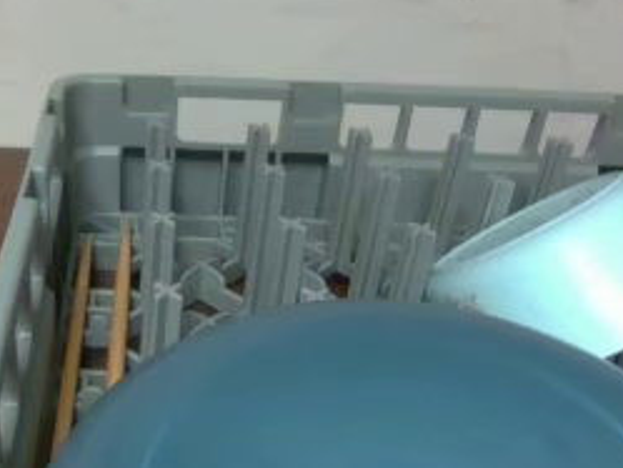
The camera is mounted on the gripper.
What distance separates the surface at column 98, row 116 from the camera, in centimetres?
About 45.1 cm from the camera.
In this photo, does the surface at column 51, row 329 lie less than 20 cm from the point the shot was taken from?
nope
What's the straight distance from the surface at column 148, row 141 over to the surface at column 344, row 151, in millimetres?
They're about 109 mm apart.
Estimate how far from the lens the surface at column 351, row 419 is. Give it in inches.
7.7 in.
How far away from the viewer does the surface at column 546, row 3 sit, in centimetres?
Roughly 59.5 cm.
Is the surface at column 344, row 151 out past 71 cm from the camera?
nope
